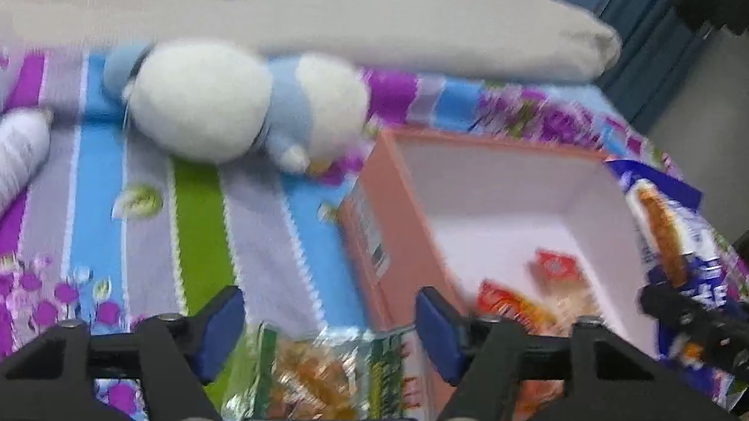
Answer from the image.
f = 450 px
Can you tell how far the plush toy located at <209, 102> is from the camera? Approximately 36.3 cm.
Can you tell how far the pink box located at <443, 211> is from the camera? Approximately 47.6 cm.
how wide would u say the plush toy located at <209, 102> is I'd say 10.4 cm.
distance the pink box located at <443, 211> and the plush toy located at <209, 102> 26.8 cm
